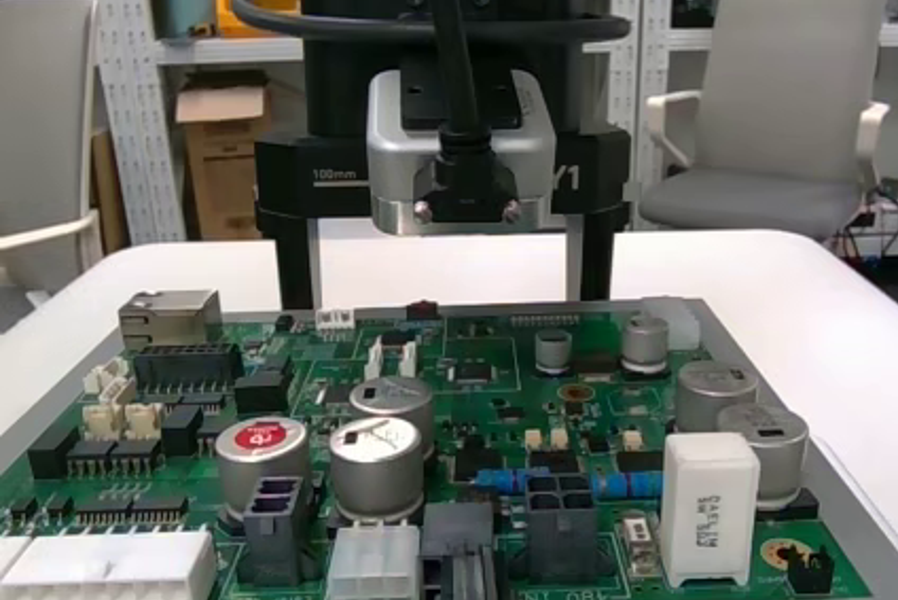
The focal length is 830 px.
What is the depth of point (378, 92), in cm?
18.7
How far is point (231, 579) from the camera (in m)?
0.150
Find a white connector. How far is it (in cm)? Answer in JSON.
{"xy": [375, 575], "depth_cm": 13.8}
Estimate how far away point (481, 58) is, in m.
0.213
